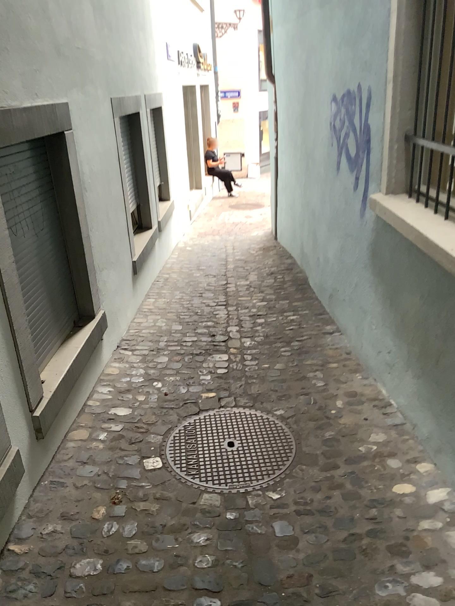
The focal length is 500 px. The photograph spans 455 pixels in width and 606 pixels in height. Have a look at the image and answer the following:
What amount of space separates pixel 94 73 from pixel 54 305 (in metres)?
1.68

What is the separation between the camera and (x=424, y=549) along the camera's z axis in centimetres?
192

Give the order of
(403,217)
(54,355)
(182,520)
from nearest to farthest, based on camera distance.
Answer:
(182,520) < (403,217) < (54,355)

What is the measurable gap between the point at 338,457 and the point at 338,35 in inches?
113

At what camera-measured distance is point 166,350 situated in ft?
12.2

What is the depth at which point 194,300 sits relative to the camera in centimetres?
468

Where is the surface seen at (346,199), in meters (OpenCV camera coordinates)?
(0.88, -0.72, 3.69)

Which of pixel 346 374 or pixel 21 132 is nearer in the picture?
pixel 21 132

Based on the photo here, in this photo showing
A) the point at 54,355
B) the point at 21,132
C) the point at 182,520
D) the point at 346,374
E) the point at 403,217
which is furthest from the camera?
the point at 346,374

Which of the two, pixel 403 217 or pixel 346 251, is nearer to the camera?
pixel 403 217

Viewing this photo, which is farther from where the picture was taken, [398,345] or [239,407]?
[239,407]

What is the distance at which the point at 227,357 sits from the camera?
3.61 m

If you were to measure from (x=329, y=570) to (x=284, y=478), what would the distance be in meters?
0.55

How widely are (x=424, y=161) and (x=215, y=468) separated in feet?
6.41

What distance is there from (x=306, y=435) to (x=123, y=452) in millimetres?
960

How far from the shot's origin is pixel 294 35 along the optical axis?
4957 millimetres

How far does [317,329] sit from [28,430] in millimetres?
2374

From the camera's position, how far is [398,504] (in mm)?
2139

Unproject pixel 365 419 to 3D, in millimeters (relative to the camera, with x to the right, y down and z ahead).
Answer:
(757, 672, 2754)

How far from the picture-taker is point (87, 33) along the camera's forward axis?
334 centimetres

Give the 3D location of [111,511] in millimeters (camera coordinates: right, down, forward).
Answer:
(-500, 936, 2189)

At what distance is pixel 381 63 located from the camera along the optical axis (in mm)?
2750

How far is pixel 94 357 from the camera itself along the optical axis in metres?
3.20
